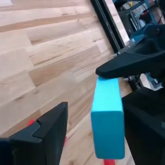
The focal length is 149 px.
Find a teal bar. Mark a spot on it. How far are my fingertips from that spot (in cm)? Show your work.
Where the fingertips would meet: at (96, 109), depth: about 11.0 cm
Teal bar: at (108, 117), depth: about 8.0 cm
Forward = object depth - fingertip depth = 8.0 - 11.0 = -3.0 cm
Right of the fingertips: about 0.4 cm
Down from the fingertips: about -0.1 cm
Total distance = sqrt(forward^2 + right^2 + down^2) = sqrt((-3.0)^2 + 0.4^2 + (-0.1)^2) = 3.0 cm
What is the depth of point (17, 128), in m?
0.280
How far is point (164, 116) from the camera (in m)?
0.133
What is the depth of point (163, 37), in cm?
14.1
